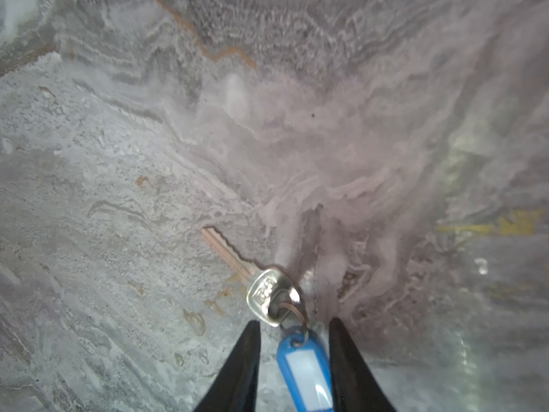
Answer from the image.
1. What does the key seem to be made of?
It seems to be made of metal.
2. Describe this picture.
A key on a ring with a blue tag lies on a grey, marbled surface, with the dark fingers of a gripper on either side of the tag.
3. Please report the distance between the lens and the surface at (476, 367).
Approximately 76 mm
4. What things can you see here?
A key, a metal ring, a blue tag, two dark gripper fingers and a marbled surface.
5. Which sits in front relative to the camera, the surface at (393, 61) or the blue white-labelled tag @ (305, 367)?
The surface at (393, 61)
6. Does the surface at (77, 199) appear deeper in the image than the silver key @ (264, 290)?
Yes
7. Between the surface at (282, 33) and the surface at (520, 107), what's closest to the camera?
The surface at (520, 107)
